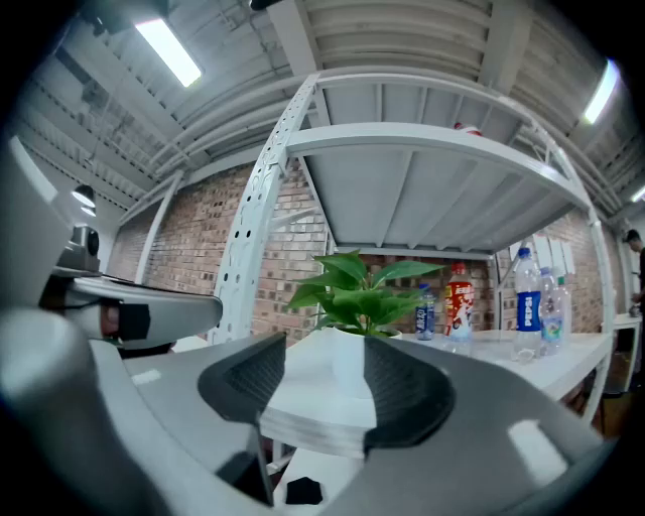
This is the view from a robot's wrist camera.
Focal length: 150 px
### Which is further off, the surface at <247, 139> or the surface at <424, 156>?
The surface at <247, 139>.

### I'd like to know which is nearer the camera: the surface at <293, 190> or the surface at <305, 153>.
The surface at <305, 153>.

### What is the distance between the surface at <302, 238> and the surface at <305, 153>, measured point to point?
664 mm.

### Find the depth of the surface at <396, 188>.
340 mm.

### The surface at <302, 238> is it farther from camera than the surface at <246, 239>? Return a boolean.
True

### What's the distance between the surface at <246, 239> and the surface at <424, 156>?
355 mm.

